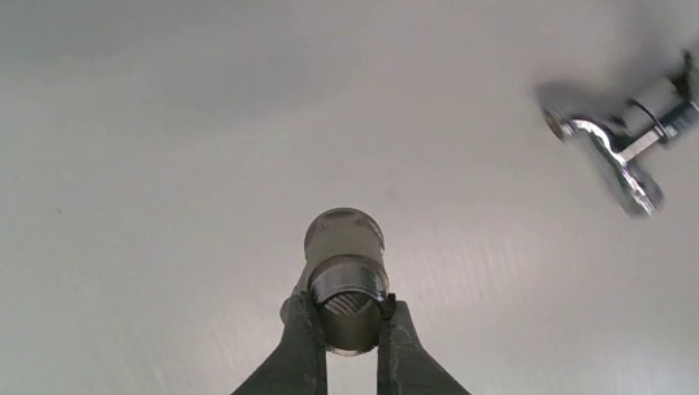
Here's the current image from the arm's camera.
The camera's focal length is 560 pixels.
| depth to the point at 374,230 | 17 centimeters |
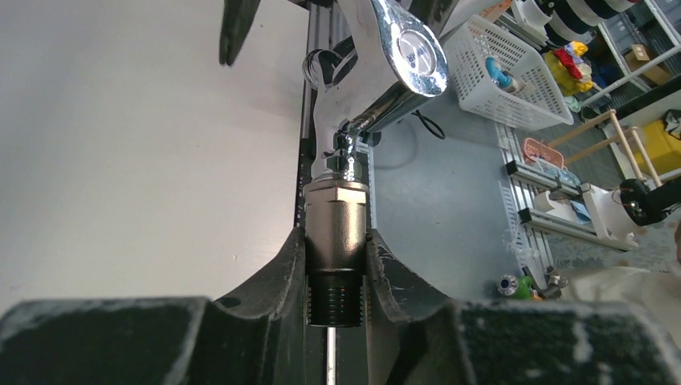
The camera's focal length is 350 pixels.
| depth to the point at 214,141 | 46 centimeters |
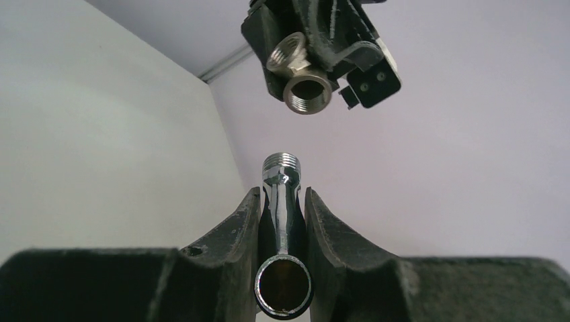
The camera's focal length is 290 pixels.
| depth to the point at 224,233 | 9 centimeters |
